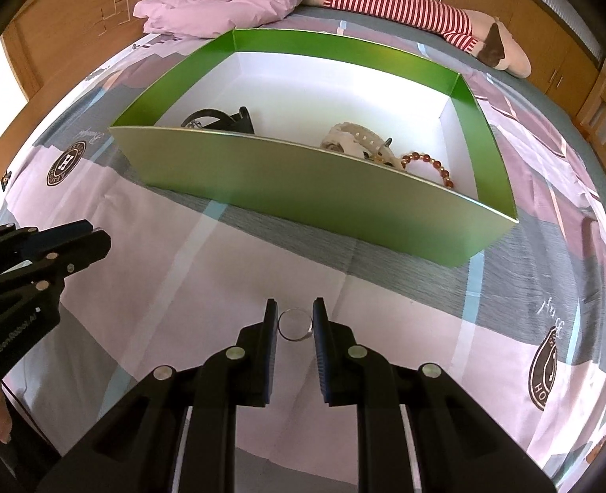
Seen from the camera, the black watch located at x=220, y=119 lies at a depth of 191 mm.
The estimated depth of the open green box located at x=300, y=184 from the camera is 131 mm.
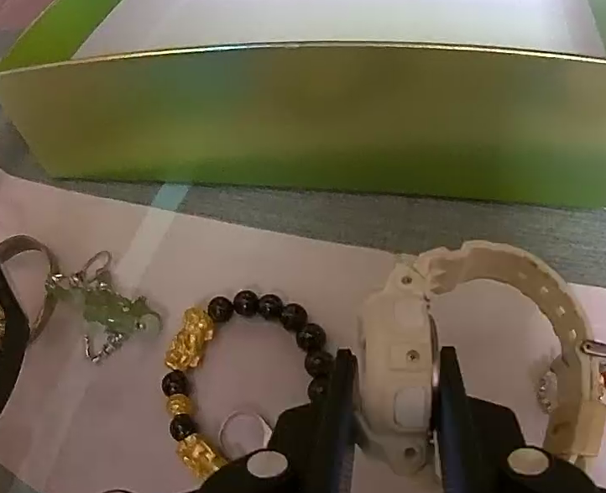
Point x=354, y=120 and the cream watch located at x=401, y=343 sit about 98 mm from each other.
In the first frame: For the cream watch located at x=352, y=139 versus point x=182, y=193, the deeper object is point x=182, y=193.
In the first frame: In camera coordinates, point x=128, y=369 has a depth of 121 mm.
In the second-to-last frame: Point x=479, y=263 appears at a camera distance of 164 mm.
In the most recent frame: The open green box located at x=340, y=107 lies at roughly 173 mm from the camera.
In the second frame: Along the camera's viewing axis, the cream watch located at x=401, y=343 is 103 mm out.
